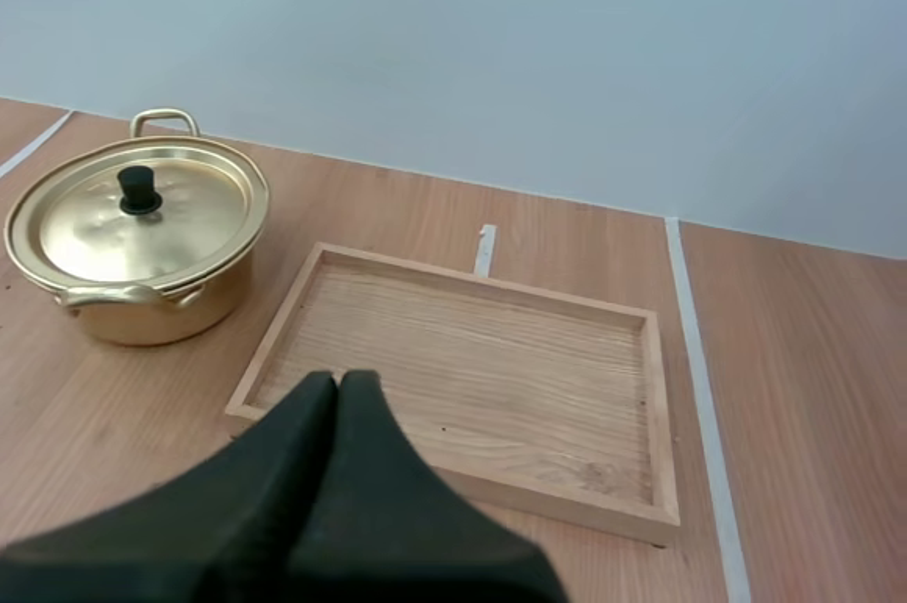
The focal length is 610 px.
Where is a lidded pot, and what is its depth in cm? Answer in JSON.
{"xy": [143, 236], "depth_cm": 38.6}
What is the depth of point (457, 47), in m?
0.501
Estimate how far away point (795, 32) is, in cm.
43.8
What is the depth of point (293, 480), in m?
0.075
